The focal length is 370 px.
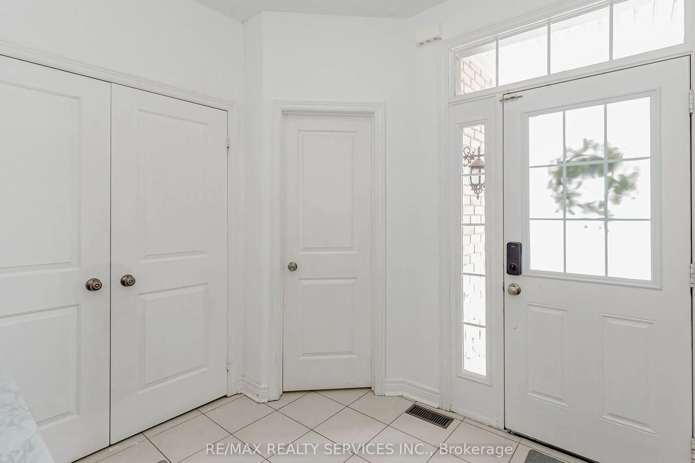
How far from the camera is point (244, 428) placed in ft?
7.21

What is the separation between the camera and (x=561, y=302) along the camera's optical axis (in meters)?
1.90

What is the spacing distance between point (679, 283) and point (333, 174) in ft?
6.44

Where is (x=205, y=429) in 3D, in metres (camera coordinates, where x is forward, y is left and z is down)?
(2.20, 0.83, 1.16)

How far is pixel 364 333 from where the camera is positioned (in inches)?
103

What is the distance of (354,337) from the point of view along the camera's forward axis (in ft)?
8.61

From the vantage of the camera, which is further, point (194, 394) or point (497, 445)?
point (194, 394)

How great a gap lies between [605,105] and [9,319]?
2.99 m

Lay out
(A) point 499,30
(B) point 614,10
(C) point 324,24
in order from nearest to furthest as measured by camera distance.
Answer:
1. (B) point 614,10
2. (A) point 499,30
3. (C) point 324,24

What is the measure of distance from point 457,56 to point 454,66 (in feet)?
0.24

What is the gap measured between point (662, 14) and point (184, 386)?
10.7 ft

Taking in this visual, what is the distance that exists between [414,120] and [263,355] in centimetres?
189

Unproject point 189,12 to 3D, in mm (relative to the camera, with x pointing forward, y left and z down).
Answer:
(2311, 996, -1389)

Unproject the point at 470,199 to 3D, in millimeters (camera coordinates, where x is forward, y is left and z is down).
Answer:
(2231, -762, -200)

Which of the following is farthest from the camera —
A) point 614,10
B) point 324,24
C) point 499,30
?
point 324,24

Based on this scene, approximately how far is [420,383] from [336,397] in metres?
0.58

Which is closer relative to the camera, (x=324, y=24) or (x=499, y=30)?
(x=499, y=30)

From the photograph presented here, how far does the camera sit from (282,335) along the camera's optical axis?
8.48 ft

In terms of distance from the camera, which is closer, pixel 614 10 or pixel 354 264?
pixel 614 10

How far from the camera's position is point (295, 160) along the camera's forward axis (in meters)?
2.56

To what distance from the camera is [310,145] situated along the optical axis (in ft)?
8.39

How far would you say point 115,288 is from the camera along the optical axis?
206 centimetres

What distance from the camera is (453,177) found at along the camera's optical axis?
227cm
